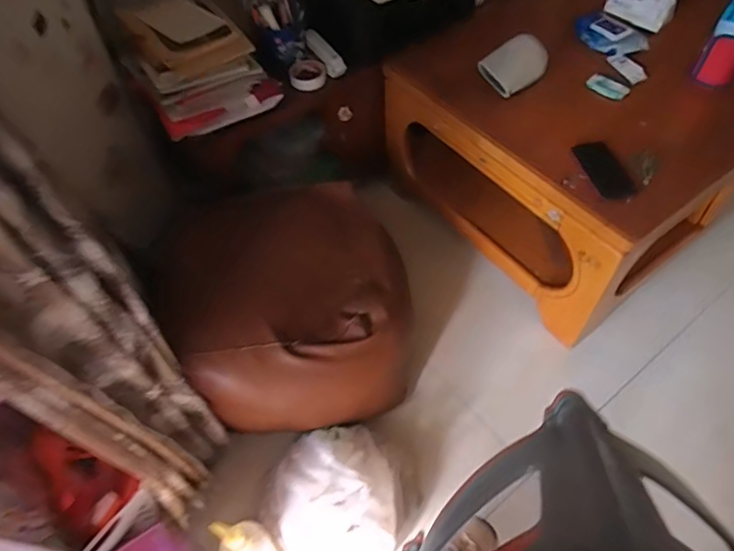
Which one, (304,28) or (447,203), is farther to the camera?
(447,203)

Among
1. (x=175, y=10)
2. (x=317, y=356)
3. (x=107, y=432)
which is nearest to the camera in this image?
(x=107, y=432)

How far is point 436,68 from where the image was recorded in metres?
1.388

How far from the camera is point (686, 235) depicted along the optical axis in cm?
143.5

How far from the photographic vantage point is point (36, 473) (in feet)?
2.963

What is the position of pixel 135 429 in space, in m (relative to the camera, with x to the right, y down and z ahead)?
(-0.396, 0.264, 0.931)

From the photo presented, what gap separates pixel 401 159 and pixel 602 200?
0.634 meters

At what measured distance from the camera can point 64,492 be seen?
3.081 ft

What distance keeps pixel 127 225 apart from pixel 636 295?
1.357 m

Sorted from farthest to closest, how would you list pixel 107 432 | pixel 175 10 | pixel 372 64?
pixel 372 64 → pixel 175 10 → pixel 107 432

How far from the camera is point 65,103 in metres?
1.160

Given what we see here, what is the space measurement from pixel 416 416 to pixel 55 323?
844mm

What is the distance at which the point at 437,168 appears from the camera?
1539 mm

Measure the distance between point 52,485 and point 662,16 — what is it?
5.617ft

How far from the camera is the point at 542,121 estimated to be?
1.228 meters

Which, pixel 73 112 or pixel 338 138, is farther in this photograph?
pixel 338 138

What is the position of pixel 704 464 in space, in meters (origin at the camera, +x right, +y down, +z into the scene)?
(0.726, 0.406, 1.171)

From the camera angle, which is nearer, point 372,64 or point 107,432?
point 107,432

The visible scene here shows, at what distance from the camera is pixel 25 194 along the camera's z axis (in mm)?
730

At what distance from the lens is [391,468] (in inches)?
46.03

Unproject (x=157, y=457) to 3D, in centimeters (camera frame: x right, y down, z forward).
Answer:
(-38.1, 33.1, 99.2)

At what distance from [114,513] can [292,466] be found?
35.4 centimetres

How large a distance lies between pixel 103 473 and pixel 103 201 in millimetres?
671
